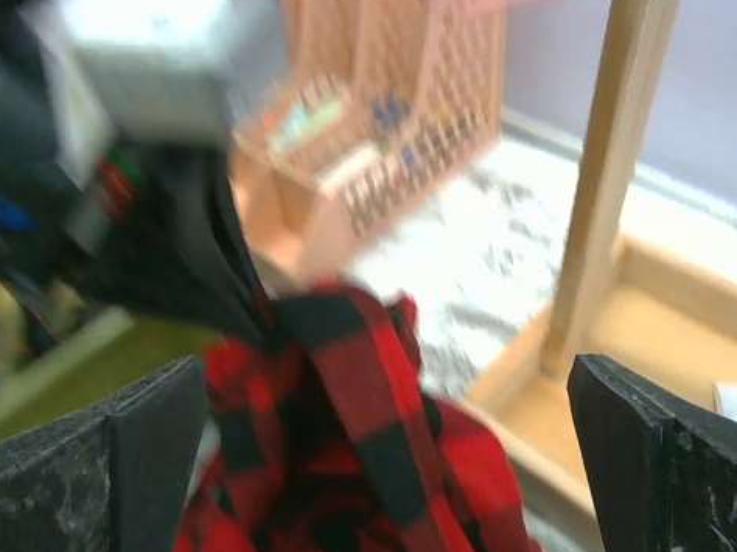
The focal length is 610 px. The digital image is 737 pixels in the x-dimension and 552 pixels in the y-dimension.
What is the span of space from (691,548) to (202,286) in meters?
0.219

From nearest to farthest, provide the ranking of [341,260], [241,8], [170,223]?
[241,8], [170,223], [341,260]

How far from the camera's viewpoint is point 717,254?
0.552m

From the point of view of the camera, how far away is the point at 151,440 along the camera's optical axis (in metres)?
0.116

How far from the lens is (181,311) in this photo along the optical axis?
0.277 metres

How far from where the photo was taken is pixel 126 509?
4.18 inches

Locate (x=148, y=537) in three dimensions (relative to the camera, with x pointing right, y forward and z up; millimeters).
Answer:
(-40, 114, -48)

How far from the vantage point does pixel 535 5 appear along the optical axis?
24.81 inches

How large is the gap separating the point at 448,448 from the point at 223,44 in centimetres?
19.0

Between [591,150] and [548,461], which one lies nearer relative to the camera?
[591,150]

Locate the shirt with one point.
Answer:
(367,506)

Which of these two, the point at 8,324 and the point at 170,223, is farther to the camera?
the point at 8,324

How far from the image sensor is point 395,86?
66.0 centimetres

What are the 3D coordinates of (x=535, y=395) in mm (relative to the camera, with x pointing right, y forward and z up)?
(130, 465, -93)

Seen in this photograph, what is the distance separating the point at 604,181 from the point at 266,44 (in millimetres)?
233

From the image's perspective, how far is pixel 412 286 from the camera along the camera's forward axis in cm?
56.5

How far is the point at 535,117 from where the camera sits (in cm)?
71.8

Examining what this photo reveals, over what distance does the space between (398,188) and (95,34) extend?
0.467m
